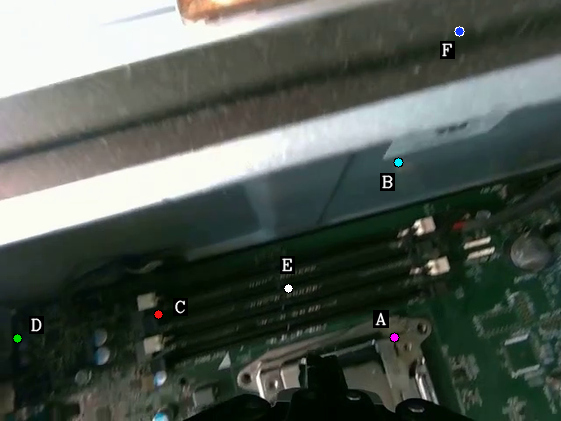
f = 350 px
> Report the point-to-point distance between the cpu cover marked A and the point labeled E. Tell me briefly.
Straight line: 2.3 inches.
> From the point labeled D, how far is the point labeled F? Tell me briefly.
roughly 9.0 inches
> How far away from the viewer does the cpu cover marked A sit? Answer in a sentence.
The cpu cover marked A sits about 6.9 inches away.
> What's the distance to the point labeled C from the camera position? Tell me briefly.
Roughly 6.7 inches from the viewpoint.
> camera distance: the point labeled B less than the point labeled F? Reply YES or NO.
NO
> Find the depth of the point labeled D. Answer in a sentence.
I'd estimate 7.1 inches.
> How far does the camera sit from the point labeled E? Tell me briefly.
Approximately 7.2 inches.
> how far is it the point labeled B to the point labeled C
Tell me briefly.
Around 5.2 inches.
